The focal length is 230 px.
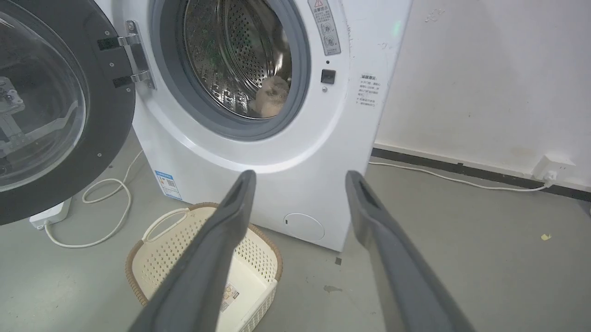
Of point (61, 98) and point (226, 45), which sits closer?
point (61, 98)

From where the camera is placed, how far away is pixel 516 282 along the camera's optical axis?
577 mm

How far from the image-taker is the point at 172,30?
17.93 inches

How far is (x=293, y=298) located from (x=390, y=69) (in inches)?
21.17

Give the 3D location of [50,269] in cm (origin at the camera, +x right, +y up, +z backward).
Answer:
(-66.8, -28.9, -57.9)

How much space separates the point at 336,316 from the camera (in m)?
0.52

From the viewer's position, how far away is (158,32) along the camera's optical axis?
43.2 cm

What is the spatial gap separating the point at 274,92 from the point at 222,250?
1.808ft

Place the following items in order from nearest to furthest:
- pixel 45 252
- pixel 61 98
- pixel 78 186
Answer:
pixel 61 98 → pixel 78 186 → pixel 45 252

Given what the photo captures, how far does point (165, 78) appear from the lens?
49.4cm

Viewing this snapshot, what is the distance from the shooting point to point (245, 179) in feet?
0.33

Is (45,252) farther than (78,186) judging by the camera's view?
Yes

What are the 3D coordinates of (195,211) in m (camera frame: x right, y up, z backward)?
(-0.250, -0.121, -0.574)

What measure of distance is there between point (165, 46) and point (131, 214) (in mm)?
567

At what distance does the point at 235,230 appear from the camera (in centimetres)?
8.3

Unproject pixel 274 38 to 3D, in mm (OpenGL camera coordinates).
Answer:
(-62, 413, -731)

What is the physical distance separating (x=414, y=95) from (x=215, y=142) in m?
0.71

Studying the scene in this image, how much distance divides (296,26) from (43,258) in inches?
35.65

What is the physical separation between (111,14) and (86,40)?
89 millimetres

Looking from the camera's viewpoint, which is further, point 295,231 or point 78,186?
point 295,231

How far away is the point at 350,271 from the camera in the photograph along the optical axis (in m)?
0.61

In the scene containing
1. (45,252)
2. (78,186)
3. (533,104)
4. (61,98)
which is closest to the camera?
(61,98)

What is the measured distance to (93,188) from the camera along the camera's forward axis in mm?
827
